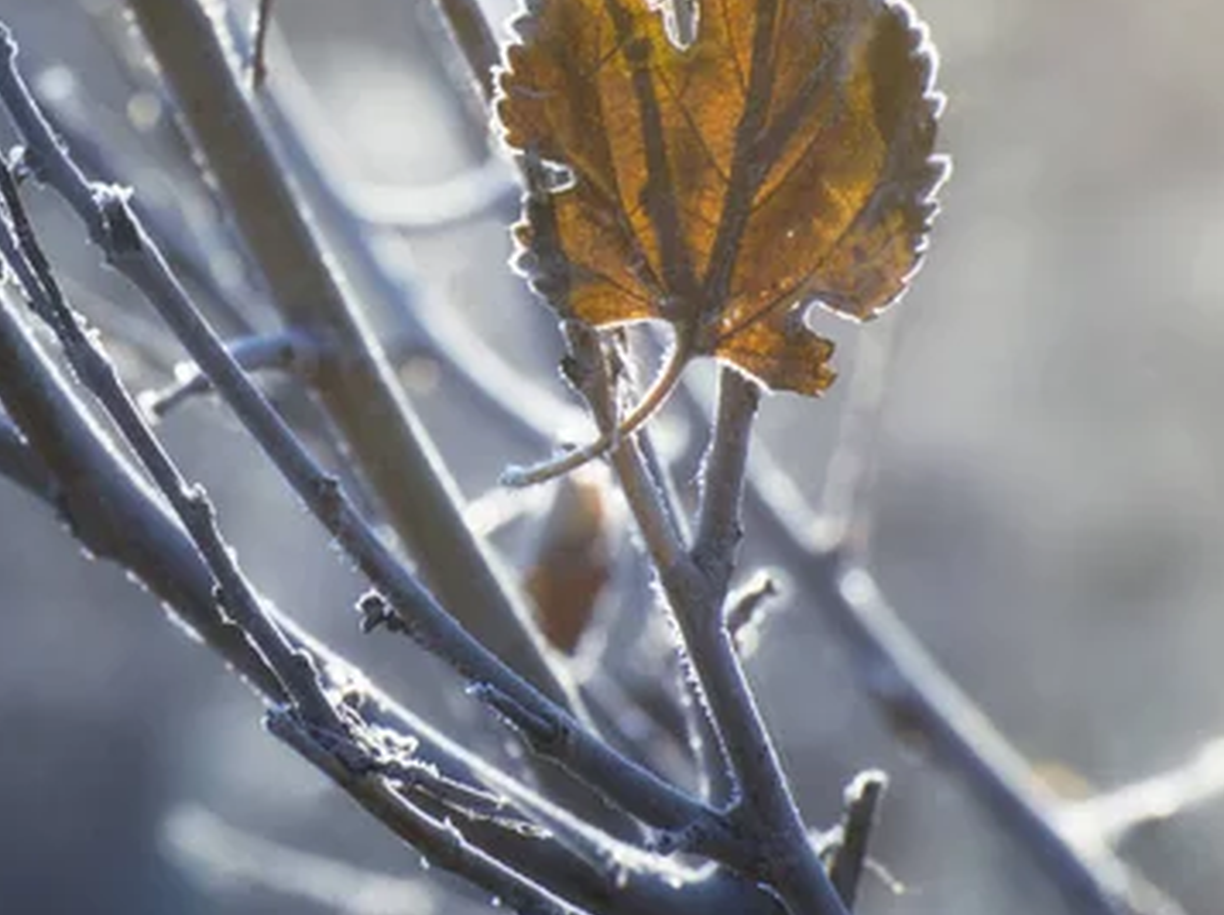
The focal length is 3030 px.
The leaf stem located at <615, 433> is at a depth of 12in.
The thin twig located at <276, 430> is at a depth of 12in.
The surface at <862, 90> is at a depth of 11in.
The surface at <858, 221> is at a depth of 12in.
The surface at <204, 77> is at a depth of 16in.
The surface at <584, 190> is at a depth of 12in.
